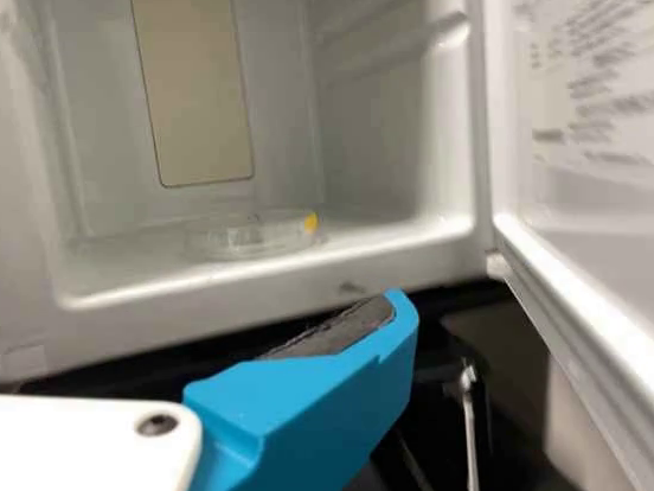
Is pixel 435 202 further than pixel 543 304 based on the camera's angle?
Yes

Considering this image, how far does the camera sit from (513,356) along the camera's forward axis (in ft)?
1.263

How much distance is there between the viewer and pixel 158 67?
0.545 meters

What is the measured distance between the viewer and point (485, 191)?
37.4 centimetres

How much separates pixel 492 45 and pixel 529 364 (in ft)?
0.729

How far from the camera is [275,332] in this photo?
0.326m

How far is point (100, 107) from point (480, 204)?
15.10 inches

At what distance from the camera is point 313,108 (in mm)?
603

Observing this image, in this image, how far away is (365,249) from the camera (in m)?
0.350

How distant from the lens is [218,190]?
58.0 centimetres

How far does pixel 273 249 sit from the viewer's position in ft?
1.212

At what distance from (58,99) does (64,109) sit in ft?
0.035

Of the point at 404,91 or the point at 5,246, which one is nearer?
the point at 5,246

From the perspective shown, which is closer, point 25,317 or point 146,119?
point 25,317

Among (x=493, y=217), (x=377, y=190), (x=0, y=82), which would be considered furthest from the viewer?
(x=377, y=190)

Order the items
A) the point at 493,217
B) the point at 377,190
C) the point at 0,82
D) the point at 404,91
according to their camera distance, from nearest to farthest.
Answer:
the point at 0,82 < the point at 493,217 < the point at 404,91 < the point at 377,190

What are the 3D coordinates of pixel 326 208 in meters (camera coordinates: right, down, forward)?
(-0.001, -0.041, 0.585)

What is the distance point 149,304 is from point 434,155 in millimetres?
237

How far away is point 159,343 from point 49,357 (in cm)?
5.5

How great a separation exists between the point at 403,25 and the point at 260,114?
20.9cm

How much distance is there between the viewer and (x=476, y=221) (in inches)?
14.82

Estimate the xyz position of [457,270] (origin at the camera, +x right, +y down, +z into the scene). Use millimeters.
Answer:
(92, 18, 375)

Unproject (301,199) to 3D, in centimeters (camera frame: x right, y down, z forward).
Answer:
(-2.9, -5.2, 61.1)
